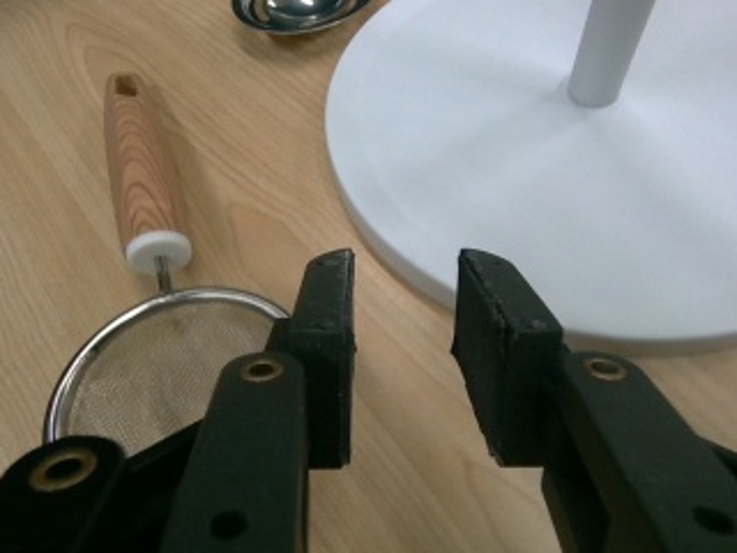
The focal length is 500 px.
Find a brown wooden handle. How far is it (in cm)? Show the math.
Pixel: (148, 210)
Edges: (110, 165), (169, 156)
Span in pixels = √((169 - 110)² + (165 - 156)²) = 60 px
Physical span ≈ 2.1 cm
Distance from the camera = focal length × physical span / span in pixels = 500 × 2.1 / 60 = 17.5 cm
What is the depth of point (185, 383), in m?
0.160
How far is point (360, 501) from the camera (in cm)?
13.7
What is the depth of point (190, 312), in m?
0.170
